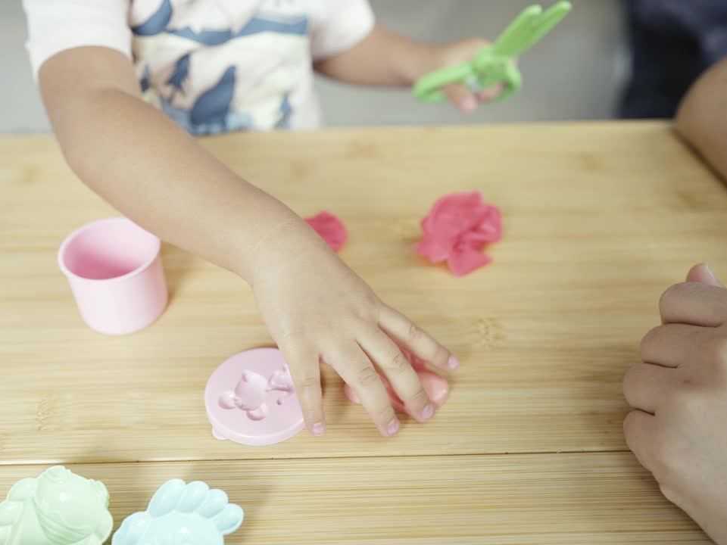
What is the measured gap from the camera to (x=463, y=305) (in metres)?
0.55

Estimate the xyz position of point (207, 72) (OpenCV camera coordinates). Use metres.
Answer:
(-0.18, -0.24, 0.76)

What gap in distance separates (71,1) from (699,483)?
0.62 metres

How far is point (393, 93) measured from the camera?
4.49 ft

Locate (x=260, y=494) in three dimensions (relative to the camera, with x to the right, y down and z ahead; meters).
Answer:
(-0.06, 0.14, 0.41)

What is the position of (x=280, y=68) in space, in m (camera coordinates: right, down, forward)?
(-0.11, -0.26, 0.83)

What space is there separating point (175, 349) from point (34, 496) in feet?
0.50

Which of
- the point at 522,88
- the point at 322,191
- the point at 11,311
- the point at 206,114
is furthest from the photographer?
the point at 522,88

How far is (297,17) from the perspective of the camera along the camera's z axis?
792 mm

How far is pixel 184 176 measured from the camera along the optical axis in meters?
0.50

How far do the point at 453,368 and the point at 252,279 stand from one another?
0.16m

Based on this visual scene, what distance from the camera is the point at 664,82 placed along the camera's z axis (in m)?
1.23

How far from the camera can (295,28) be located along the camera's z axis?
0.80 m

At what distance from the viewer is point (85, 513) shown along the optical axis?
1.25 ft

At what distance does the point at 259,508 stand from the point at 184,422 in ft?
0.28

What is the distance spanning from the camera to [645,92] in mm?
1256

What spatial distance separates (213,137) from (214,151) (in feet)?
0.10

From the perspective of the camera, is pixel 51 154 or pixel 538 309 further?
pixel 51 154

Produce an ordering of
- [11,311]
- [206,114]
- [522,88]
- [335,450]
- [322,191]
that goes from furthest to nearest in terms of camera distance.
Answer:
[522,88], [206,114], [322,191], [11,311], [335,450]

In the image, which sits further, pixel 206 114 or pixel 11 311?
pixel 206 114

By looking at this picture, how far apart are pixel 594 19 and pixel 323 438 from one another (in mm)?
1123

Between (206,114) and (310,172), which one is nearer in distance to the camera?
(310,172)

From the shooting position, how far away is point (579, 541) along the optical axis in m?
0.39
